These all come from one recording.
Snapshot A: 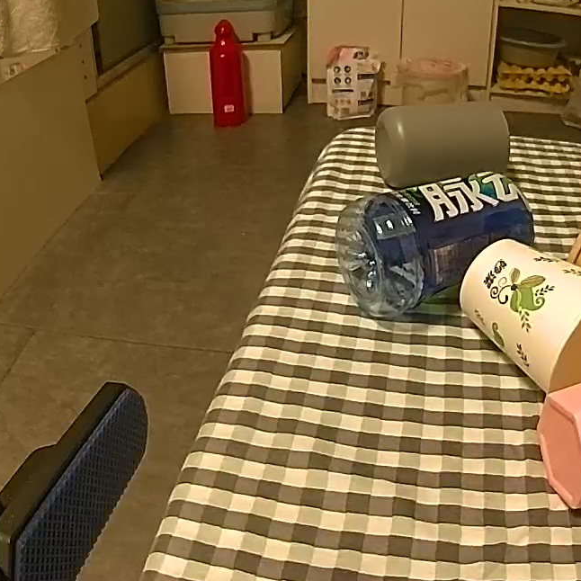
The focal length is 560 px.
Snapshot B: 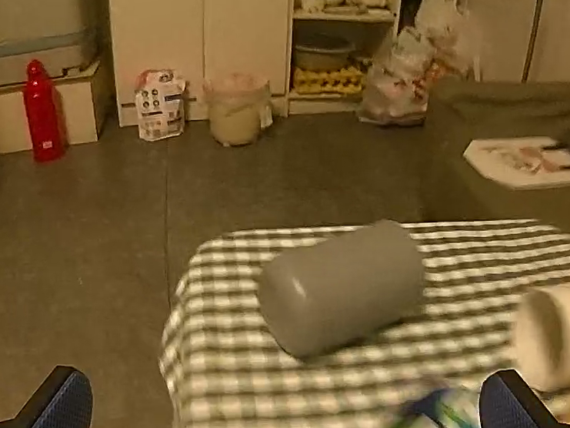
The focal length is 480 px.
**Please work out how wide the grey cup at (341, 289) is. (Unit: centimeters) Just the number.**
7.1

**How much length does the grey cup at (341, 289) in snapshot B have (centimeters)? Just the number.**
11.4

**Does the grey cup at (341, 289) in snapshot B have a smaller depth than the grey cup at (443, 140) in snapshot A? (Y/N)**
Y

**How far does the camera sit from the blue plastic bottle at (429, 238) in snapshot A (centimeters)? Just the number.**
30.0

